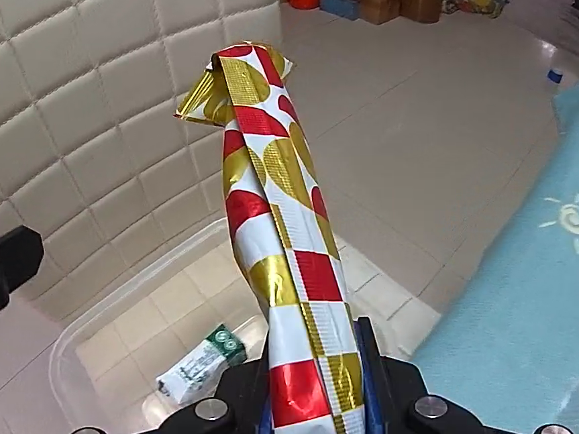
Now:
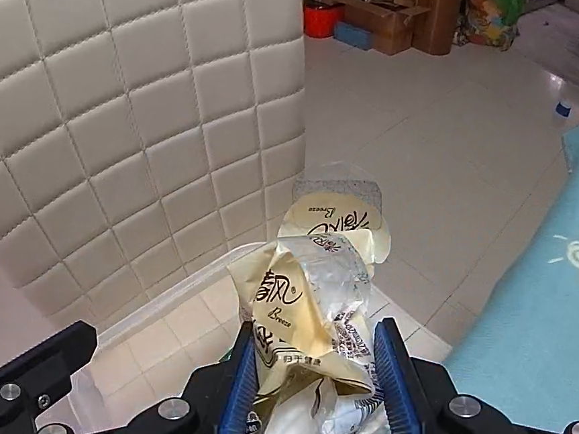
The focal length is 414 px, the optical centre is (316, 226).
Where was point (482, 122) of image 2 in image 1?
[473, 89]
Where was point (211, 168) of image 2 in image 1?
[188, 140]
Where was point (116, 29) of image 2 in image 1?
[82, 3]
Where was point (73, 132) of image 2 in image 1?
[43, 111]
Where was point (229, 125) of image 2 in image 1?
hidden
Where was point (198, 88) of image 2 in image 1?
[171, 58]
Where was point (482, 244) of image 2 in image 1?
[475, 212]
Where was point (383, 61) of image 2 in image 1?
[371, 30]
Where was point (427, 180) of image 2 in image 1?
[418, 148]
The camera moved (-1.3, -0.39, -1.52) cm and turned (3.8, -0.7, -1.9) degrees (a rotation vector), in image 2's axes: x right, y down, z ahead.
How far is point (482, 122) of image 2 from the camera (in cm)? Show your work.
Same point in image 1: (473, 89)
Lens distortion: too large to triangulate
Estimated depth ~ 165.4 cm
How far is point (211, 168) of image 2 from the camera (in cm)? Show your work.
Same point in image 1: (188, 140)
Lens distortion: too large to triangulate
Estimated depth ~ 44.0 cm
